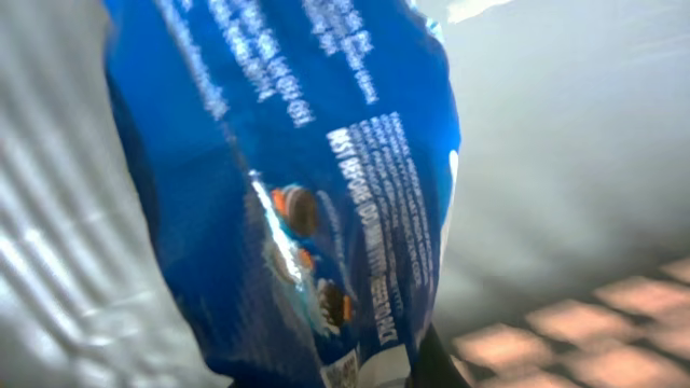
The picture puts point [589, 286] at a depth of 7 inches.
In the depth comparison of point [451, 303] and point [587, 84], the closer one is point [587, 84].
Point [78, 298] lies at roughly 6 inches from the camera.
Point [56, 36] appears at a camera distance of 4 inches.
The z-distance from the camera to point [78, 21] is 4 inches.
